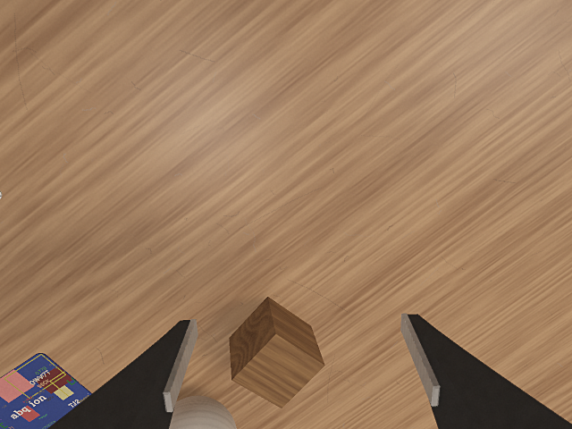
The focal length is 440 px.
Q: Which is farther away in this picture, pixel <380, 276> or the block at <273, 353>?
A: pixel <380, 276>
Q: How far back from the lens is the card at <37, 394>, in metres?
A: roughly 0.217 metres
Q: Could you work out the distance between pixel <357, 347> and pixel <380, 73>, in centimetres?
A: roughly 14.3 centimetres
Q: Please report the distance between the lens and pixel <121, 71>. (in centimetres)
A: roughly 17.0 centimetres
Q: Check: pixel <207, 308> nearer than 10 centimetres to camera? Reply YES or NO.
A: NO
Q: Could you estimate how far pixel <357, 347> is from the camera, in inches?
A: roughly 9.4 inches
